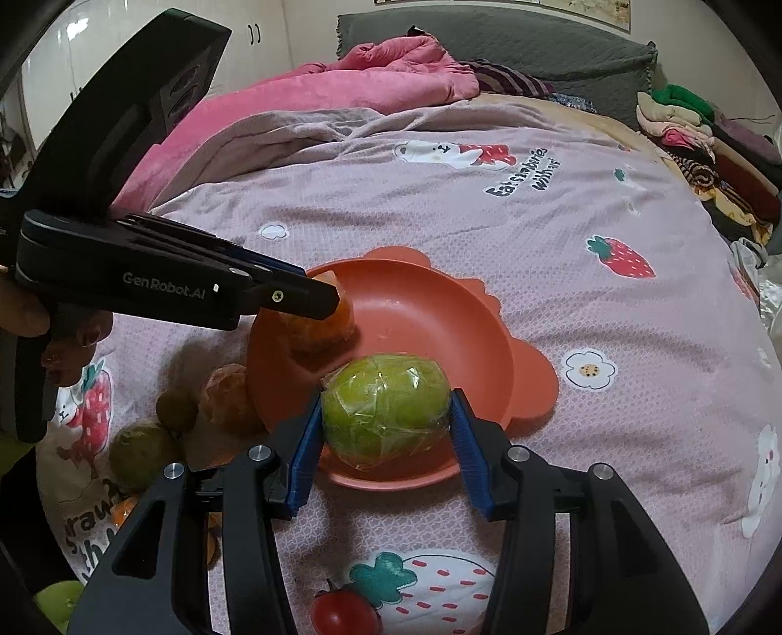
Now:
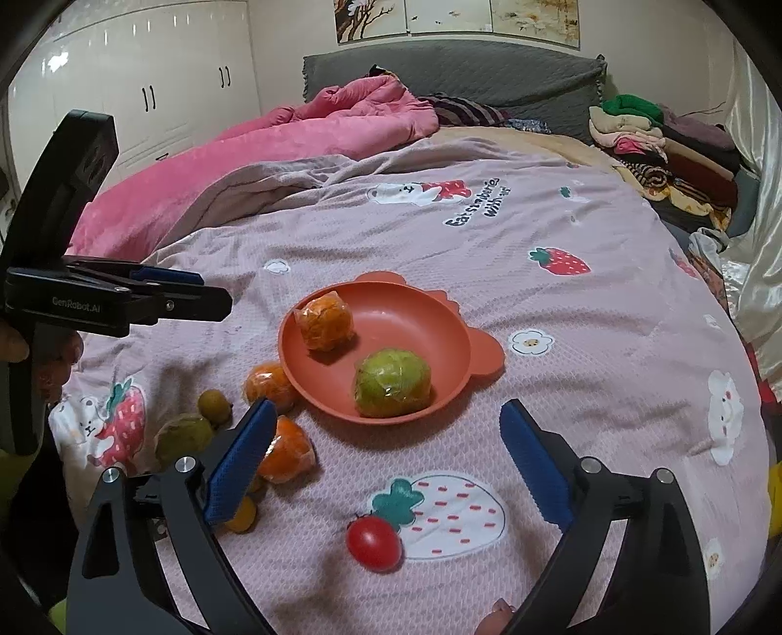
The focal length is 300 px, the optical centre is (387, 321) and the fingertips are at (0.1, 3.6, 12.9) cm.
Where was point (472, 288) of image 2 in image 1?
[517, 281]
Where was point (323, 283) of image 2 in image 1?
[326, 255]
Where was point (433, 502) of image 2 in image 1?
[428, 587]
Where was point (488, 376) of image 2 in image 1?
[534, 421]
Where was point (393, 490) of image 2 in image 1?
[378, 564]
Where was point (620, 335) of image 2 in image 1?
[687, 371]
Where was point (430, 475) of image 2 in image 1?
[431, 554]
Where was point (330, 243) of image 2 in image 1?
[341, 205]
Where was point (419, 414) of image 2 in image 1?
[422, 481]
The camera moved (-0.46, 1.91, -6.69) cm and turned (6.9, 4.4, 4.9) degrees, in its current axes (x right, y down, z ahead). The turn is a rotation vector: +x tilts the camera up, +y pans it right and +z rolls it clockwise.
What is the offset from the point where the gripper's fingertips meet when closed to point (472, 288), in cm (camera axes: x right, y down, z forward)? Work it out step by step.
Match in image 1: (517, 281)
Lens distortion: too large to triangulate
Depth by eye ≈ 26.7 cm
Right of the camera ≈ 7.8 cm
Down from the camera ≈ -3.1 cm
From the fingertips = (right, down, depth) - fingertips = (7.8, -3.1, 26.7) - (0.1, 3.6, 12.9) = (7.7, -6.7, 13.8) cm
Between the fingers? no
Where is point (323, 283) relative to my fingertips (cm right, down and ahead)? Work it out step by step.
Match in image 1: (326, 255)
Lens distortion: small
Without the rotation = (326, 255) rotated by (-6.9, -4.4, -4.9) degrees = (299, 298)
Parallax in x = 299 - 323 = -24 px
Pixels from centre = 299 - 387 = -88 px
Depth = (focal length * move right - pixels from centre * move ahead) / parallax = (300 * (-0.46) - (-88) * (-6.69)) / (-24) = (-138 - 588.72) / (-24) = -726.72 / (-24) = 30.3 cm
Right of the camera = (x - centre x) * depth / focal length = (323 - 387) * 30.3 / 300 = -6.5 cm
Down from the camera = (y - centre y) * depth / focal length = (283 - 321) * 30.3 / 300 = -3.8 cm
From the fingertips = (right, down, depth) - fingertips = (-6.5, -3.8, 30.3) - (0.1, 3.6, 12.9) = (-6.6, -7.4, 17.4) cm
Between the fingers? no
